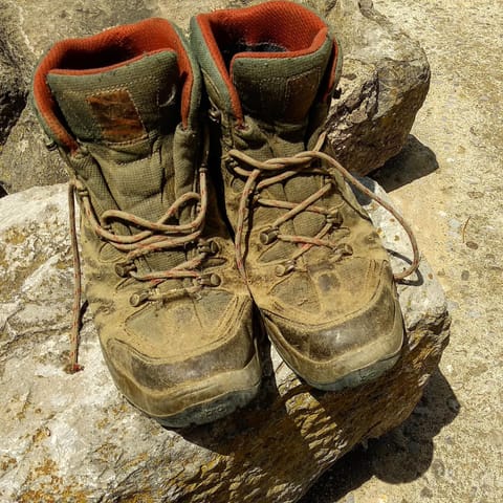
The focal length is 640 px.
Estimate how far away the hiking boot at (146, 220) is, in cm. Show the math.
Opposite edges: (103, 30), (203, 423)
Actual size ≈ 25.8 cm
Apparent size = √((203 - 103)² + (423 - 30)²) = 406 px
Distance from the camera = focal length × actual size / apparent size = 640 × 25.8 / 406 = 40.7 cm
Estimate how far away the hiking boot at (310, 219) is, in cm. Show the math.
Opposite edges: (254, 4), (344, 387)
Actual size ≈ 26.4 cm
Apparent size = √((344 - 254)² + (387 - 4)²) = 393 px
Distance from the camera = focal length × actual size / apparent size = 640 × 26.4 / 393 = 43.0 cm
